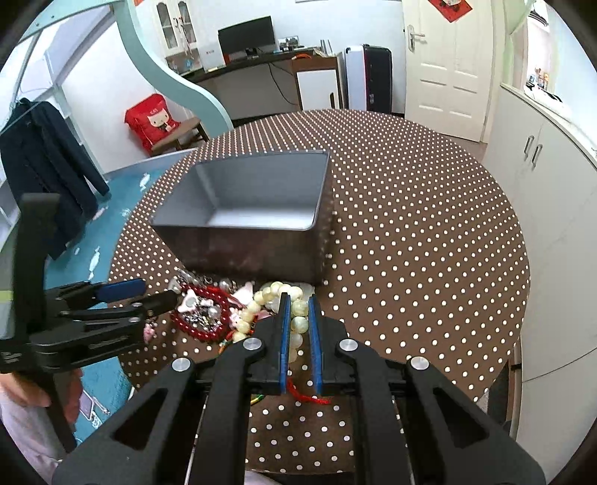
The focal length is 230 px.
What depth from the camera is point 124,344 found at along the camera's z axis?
106 mm

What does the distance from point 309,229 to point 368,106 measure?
1726 millimetres

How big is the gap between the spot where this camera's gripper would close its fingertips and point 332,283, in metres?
0.062

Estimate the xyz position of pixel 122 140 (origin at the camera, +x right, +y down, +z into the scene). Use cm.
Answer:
(-134.6, -78.8, 125.6)

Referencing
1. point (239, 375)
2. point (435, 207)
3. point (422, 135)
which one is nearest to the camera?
point (239, 375)

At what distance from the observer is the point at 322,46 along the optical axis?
1388 mm

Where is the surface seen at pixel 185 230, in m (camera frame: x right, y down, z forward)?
(-0.086, -0.010, 0.160)

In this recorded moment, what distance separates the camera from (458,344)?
0.429 ft

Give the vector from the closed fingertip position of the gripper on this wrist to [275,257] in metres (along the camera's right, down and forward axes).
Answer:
(-0.017, -0.027, 0.034)

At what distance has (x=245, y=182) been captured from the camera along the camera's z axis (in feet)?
0.764

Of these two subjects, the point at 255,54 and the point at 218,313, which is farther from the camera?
the point at 255,54

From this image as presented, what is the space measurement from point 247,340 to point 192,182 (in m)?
0.204

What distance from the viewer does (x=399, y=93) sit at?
5.262ft

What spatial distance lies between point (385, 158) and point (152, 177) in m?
1.111

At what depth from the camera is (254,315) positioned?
0.542 ft

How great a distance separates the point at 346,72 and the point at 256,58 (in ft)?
2.238

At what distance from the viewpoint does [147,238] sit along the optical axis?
263mm

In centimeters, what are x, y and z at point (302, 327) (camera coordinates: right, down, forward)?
(0.2, 4.5, 11.9)

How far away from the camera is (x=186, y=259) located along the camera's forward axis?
200 mm

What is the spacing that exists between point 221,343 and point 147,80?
99.5 cm

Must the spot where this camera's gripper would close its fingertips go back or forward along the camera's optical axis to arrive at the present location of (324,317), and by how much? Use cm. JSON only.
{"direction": "back", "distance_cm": 3.0}

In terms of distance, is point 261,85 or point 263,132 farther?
point 261,85

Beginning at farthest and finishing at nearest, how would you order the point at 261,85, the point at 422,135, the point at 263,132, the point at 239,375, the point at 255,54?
the point at 261,85
the point at 255,54
the point at 263,132
the point at 422,135
the point at 239,375

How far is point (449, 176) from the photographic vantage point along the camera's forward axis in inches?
9.77

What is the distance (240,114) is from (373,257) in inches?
99.56

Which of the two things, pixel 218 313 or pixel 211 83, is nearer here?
pixel 218 313

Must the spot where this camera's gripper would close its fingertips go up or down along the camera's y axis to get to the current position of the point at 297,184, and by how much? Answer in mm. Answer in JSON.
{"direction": "up", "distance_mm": 94}
